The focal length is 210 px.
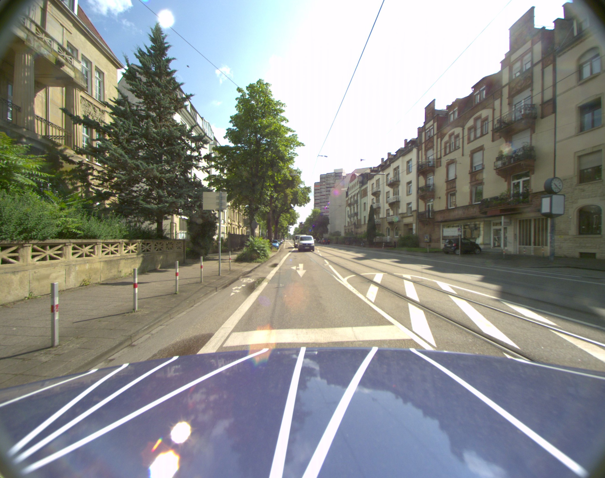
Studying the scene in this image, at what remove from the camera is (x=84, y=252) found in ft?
20.9

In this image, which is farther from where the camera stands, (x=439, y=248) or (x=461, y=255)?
(x=439, y=248)

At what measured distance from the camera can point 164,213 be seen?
9.09 metres

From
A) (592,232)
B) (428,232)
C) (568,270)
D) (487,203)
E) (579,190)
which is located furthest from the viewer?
(428,232)

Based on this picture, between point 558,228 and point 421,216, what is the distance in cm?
1621

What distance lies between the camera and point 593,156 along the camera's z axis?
46.0ft

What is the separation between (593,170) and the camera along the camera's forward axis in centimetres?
1402

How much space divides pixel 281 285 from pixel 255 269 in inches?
203

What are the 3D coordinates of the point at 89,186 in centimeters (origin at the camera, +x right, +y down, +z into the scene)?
(-949, -244, 942)

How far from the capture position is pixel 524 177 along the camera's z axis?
20.1 m

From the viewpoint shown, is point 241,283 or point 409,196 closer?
point 241,283

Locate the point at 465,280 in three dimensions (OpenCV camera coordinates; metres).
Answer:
(6.32, 1.52, 8.31)

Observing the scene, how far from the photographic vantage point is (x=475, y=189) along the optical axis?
23.0 metres

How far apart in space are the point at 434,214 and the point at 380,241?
12.5 m

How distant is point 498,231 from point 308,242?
21.7 metres

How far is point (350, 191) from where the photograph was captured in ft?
213

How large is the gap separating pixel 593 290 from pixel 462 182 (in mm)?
20887

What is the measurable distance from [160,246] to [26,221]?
529cm

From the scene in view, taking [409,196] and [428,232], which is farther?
[409,196]

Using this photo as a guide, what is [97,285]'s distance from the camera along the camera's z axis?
6.75 m

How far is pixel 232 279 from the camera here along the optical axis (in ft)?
29.5

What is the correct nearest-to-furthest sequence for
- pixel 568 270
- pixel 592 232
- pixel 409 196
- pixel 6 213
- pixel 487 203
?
pixel 6 213 < pixel 568 270 < pixel 592 232 < pixel 487 203 < pixel 409 196

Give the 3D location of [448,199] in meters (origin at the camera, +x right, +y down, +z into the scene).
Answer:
(18.03, -5.22, 26.43)
